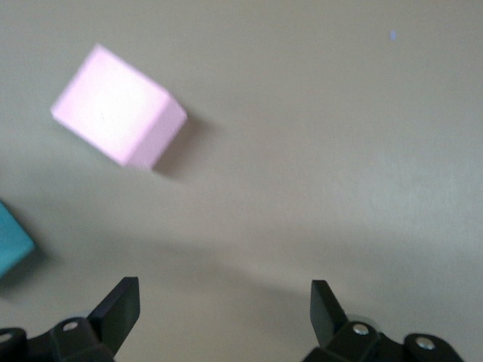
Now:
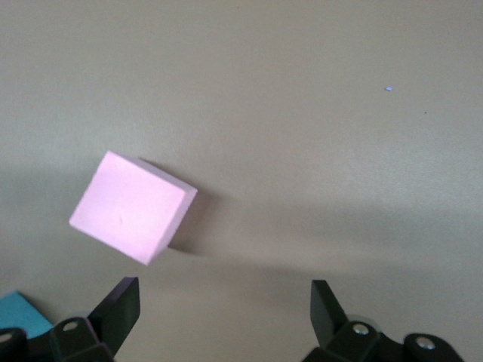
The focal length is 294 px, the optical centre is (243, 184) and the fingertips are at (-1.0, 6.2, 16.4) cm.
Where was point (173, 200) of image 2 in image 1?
[157, 103]
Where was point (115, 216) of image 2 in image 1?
[97, 111]
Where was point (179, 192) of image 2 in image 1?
[164, 97]
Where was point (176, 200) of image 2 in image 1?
[160, 103]
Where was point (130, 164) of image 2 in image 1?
[117, 60]
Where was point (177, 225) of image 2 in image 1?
[163, 146]
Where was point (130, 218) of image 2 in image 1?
[112, 115]
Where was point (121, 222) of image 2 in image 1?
[102, 118]
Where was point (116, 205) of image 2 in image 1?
[100, 100]
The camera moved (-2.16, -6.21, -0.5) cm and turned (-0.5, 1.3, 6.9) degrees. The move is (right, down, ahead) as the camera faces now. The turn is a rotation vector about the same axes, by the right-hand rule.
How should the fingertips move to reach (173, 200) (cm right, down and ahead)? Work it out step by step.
Same point in image 1: (157, 103)
Lens distortion: small
With the camera's turn undone = (157, 103) rotated by (0.5, -1.3, -6.9) degrees = (140, 111)
Disparity in y = 111 - 200 = -89 px
Pixels from centre = 111 - 184 = -73 px
Depth = (focal length · move down - pixels from centre · move ahead) / disparity = (294 · (-6.21) - (-73) · (-0.5)) / (-89) = (-1825.74 - 36.5) / (-89) = -1862.24 / (-89) = 20.9 cm
Right of the camera = (x - centre x) · depth / focal length = (173 - 243) · 20.9 / 294 = -5.0 cm
Down from the camera = (y - centre y) · depth / focal length = (200 - 184) · 20.9 / 294 = 1.1 cm
From the fingertips = (right, down, depth) - fingertips = (-5.0, 1.1, 20.9) - (-1.0, 6.2, 16.4) = (-4.0, -5.1, 4.5) cm
Would the fingertips close on that exact spot? no
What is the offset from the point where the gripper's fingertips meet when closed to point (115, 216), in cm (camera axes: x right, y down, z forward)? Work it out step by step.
Same point in image 1: (97, 111)
Lens distortion: small
With the camera's turn undone = (97, 111) rotated by (0.5, -1.3, -6.9) degrees = (80, 126)
Disparity in y = 126 - 216 = -90 px
Pixels from centre = 126 - 184 = -58 px
Depth = (focal length · move down - pixels from centre · move ahead) / disparity = (294 · (-6.21) - (-58) · (-0.5)) / (-90) = (-1825.74 - 29) / (-90) = -1854.74 / (-90) = 20.6 cm
Right of the camera = (x - centre x) · depth / focal length = (115 - 243) · 20.6 / 294 = -9.0 cm
Down from the camera = (y - centre y) · depth / focal length = (216 - 184) · 20.6 / 294 = 2.2 cm
From the fingertips = (right, down, depth) - fingertips = (-9.0, 2.2, 20.6) - (-1.0, 6.2, 16.4) = (-8.0, -4.0, 4.2) cm
Would the fingertips close on that exact spot? no
